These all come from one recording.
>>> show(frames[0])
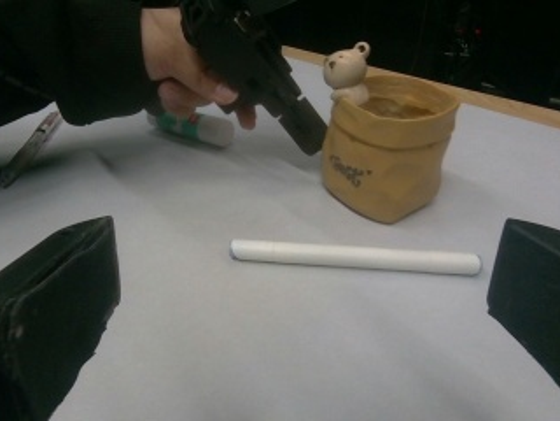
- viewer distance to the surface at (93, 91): 26.6 cm
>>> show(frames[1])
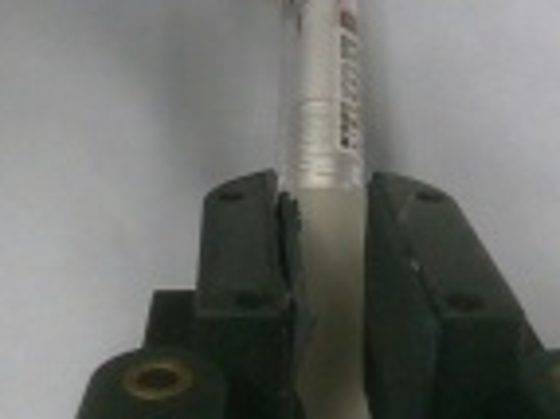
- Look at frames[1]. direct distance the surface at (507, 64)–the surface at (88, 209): 8.0 cm
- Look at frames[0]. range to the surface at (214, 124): 34.5 cm
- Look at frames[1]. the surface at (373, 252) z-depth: 9.2 cm
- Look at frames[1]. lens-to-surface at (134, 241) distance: 14.1 cm
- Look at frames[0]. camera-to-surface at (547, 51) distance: 154.7 cm
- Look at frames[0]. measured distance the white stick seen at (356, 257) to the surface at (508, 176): 16.5 cm
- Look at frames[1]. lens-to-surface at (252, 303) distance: 8.0 cm
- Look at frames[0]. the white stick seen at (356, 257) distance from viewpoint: 22.4 cm
